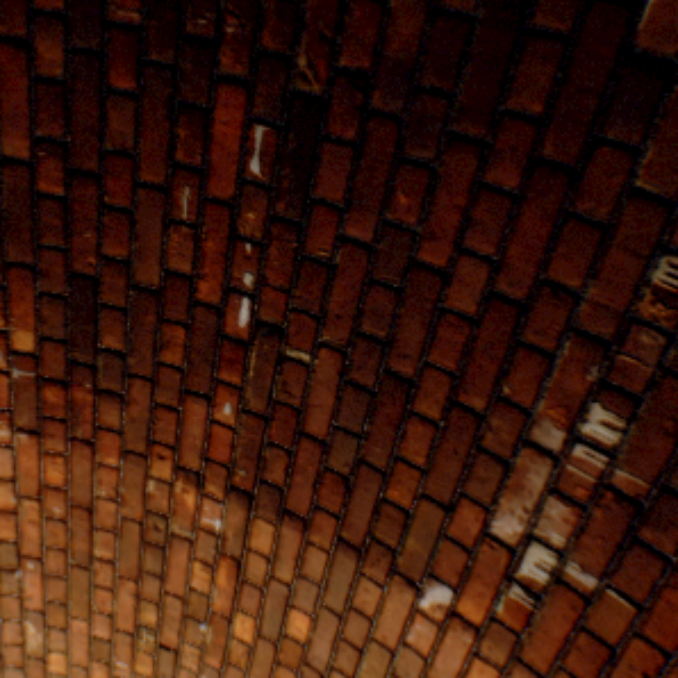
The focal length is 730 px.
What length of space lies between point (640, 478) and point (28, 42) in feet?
5.60

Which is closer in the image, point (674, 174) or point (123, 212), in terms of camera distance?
point (674, 174)

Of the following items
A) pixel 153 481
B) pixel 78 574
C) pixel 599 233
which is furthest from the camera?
pixel 78 574

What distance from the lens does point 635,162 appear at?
1422 millimetres

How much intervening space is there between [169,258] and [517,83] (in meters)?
0.98

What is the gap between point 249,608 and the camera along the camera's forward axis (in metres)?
2.58

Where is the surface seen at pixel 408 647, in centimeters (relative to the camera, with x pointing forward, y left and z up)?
(228, -19, -91)

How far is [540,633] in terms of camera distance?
1968 millimetres

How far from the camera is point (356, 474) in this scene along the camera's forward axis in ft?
6.91

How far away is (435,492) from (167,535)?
1.03 meters

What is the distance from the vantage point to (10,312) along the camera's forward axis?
2065 millimetres

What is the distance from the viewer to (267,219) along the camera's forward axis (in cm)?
182

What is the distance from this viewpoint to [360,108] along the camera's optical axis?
63.7 inches

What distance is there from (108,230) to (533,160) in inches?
43.2

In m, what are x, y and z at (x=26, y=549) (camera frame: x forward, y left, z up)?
(2.63, 1.17, -0.78)

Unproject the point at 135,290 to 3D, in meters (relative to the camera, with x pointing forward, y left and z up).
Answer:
(2.01, 0.59, 0.14)

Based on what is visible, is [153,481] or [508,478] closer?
[508,478]

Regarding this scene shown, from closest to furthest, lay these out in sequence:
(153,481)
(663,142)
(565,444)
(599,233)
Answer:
1. (663,142)
2. (599,233)
3. (565,444)
4. (153,481)

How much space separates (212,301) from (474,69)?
0.91 m

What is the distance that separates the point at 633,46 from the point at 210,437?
153cm

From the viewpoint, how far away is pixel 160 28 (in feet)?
5.33

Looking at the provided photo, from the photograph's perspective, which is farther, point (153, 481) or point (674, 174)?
point (153, 481)

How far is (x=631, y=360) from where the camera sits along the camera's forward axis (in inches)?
61.8
